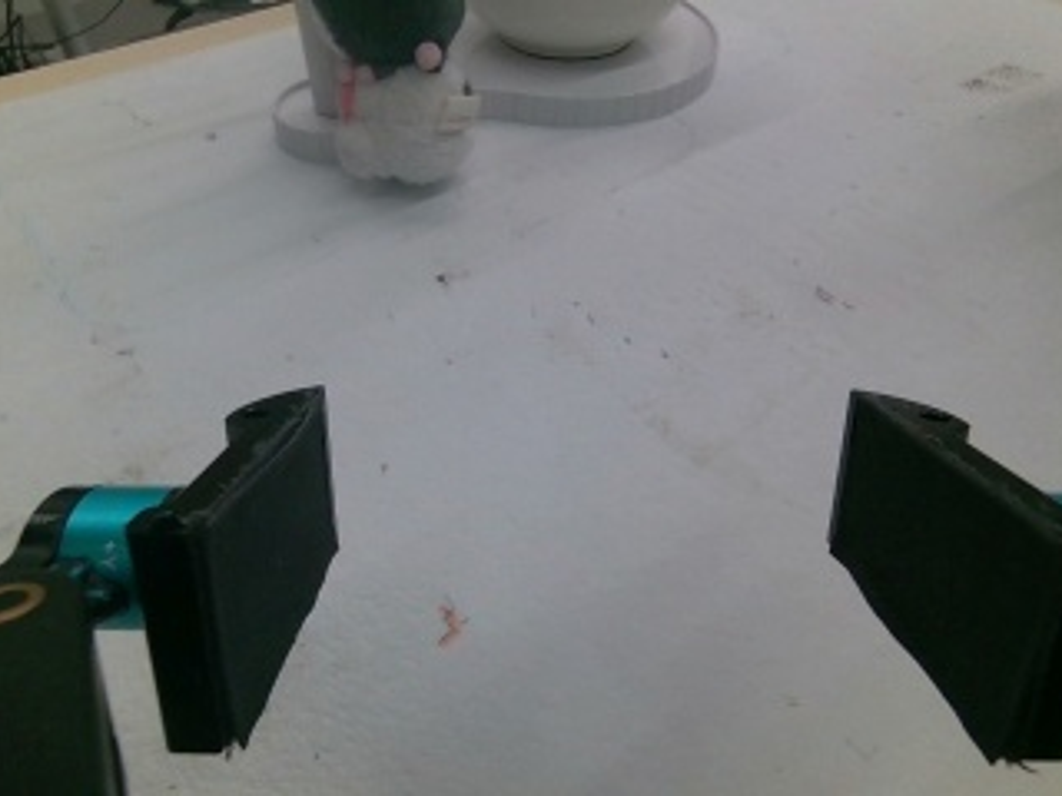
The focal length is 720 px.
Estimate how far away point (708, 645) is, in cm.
18.5
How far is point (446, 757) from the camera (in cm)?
16.5
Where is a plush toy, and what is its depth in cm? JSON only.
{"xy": [409, 107], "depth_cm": 27.9}
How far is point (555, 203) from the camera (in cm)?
31.0
